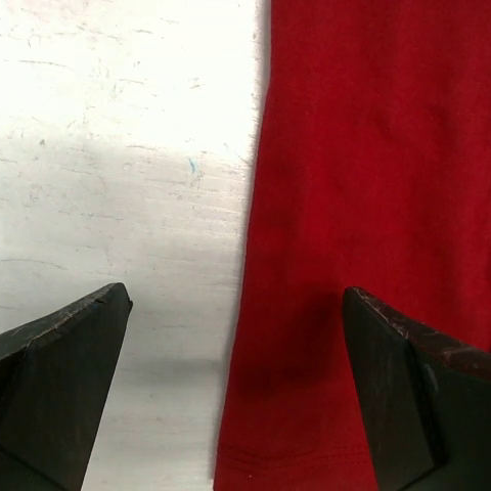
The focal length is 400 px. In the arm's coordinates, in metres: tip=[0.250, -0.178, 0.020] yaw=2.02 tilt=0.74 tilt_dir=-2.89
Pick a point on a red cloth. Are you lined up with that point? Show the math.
Red cloth: at (416, 174)
Where the gripper would land if lowered vertically: (229, 288)
Offset right in the picture ≈ 0.071 m
Offset up in the picture ≈ 0.044 m
Picture right, in the arm's axes = (cos(yaw), sin(yaw)) = (cos(2.02), sin(2.02)) = (-0.434, 0.901)
Picture up, in the arm's axes = (-sin(yaw), cos(yaw)) = (-0.901, -0.434)
Move = offset right × picture right + offset up × picture up = 0.071 × (-0.434, 0.901) + 0.044 × (-0.901, -0.434) = (-0.070, 0.045) m
Goal = tip + move = (0.250, -0.178) + (-0.070, 0.045) = (0.180, -0.133) m
Distance to move = √((-0.070)² + 0.045²) = 0.083 m
Lined up (within 0.02 m)? 0.083 ≥ 0.02, so no
